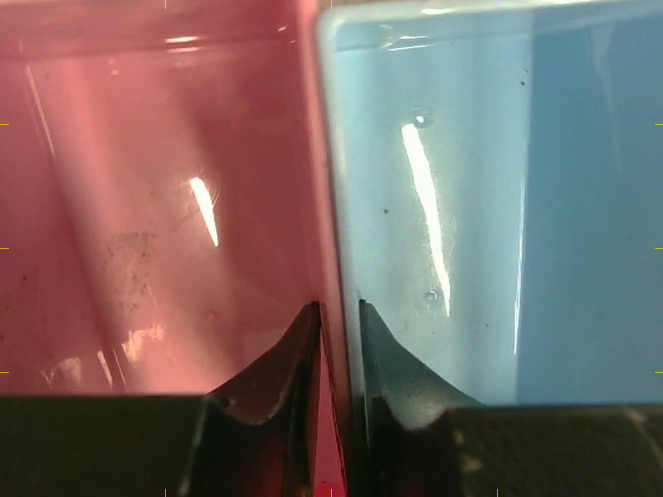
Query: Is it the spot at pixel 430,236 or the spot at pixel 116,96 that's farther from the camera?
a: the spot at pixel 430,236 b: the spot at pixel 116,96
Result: a
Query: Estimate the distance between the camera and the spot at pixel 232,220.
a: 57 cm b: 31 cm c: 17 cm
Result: c
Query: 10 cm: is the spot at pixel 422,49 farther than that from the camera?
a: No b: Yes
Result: b
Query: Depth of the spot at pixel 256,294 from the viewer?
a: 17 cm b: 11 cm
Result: a
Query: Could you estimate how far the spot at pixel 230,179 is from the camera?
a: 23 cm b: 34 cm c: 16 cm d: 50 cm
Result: c
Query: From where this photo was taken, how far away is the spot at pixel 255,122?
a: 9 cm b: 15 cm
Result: b
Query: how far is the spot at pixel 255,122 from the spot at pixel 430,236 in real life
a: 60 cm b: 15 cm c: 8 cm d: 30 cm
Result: c
